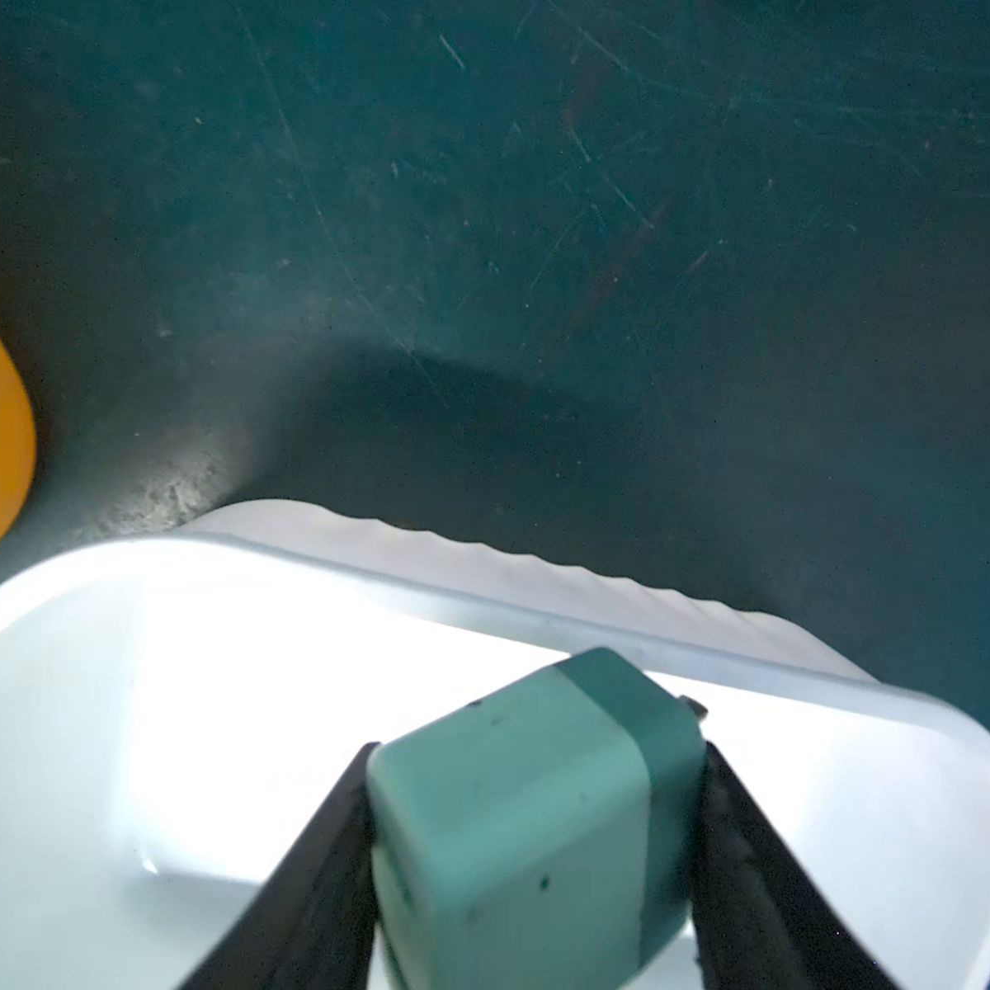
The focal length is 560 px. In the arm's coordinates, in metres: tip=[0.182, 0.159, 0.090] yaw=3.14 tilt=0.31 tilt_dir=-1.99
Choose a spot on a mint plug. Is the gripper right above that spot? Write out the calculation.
Mint plug: pixel (521, 822)
Spot straight below the gripper: (519, 788)
Offset right in the image ≈ -0.002 m
Offset up in the image ≈ 0.014 m (measured in the arm's xy plane; from this camera angle, the point appears below the landing spot)
Image right, in the arm's axes = (cos(yaw), sin(yaw)) = (cos(3.14), sin(3.14)) = (-1.000, 0.002)
Image up, in the arm's axes = (-sin(yaw), cos(yaw)) = (-0.002, -1.000)
Move = offset right * image right + offset up * image up = -0.002 * (-1.000, 0.002) + 0.014 * (-0.002, -1.000) = (0.002, -0.014) m
Goal = tip + move = (0.182, 0.159) + (0.002, -0.014) = (0.184, 0.145) m
Length of the move = sqrt(0.002^2 + (-0.014)^2) = 0.014 m
Lined up (within 0.02 m)? 0.014 < 0.02, so yes
